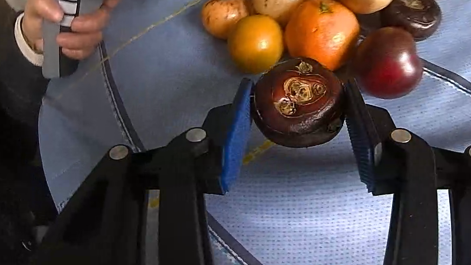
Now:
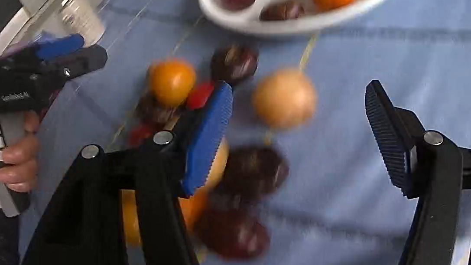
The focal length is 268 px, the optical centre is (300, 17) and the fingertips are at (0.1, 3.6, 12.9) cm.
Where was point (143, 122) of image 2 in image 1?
out of view
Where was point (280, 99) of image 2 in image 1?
out of view
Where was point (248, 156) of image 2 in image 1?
out of view
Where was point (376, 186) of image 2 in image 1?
out of view
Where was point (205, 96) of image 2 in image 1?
out of view
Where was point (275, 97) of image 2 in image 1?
out of view
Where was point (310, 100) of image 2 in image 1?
out of view
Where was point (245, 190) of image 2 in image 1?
[401, 25]
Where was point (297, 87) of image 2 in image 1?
out of view
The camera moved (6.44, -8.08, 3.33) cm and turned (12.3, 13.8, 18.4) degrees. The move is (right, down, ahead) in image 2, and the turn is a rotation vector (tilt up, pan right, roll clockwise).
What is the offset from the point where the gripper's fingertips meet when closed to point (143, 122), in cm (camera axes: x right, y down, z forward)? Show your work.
Same point in image 1: out of view, so can't triangulate
Estimated depth ~ 18.4 cm
Right of the camera ~ -13.2 cm
Down from the camera ~ 8.8 cm
Offset = (right, down, depth) - fingertips = (-13.2, 8.8, 18.4) - (0.1, 3.6, 12.9) = (-13.3, 5.2, 5.5) cm
Between the fingers? no
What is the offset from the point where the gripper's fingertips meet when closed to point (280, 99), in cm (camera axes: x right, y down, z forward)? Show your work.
Same point in image 1: out of view, so can't triangulate
Estimated depth ~ 17.3 cm
Right of the camera ~ -1.4 cm
Down from the camera ~ 5.5 cm
Offset = (right, down, depth) - fingertips = (-1.4, 5.5, 17.3) - (0.1, 3.6, 12.9) = (-1.5, 1.9, 4.4) cm
Between the fingers? no
